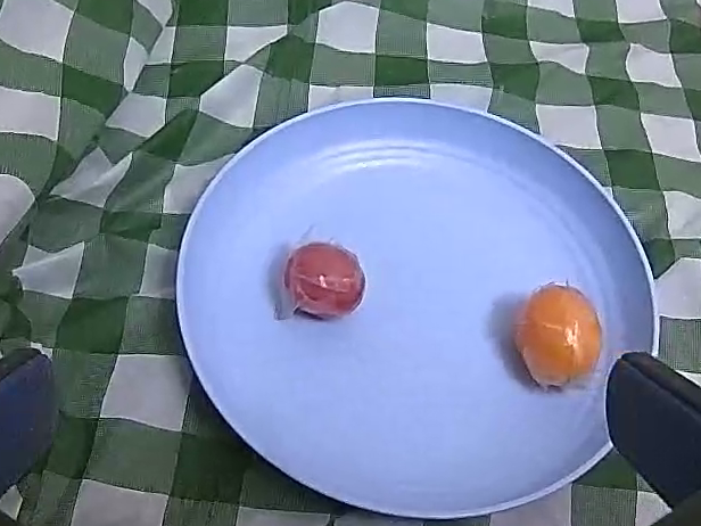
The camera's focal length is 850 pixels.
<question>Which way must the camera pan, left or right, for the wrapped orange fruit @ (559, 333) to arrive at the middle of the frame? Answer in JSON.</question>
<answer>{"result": "right"}</answer>
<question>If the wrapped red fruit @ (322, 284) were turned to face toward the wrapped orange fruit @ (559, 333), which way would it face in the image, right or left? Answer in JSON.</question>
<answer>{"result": "right"}</answer>
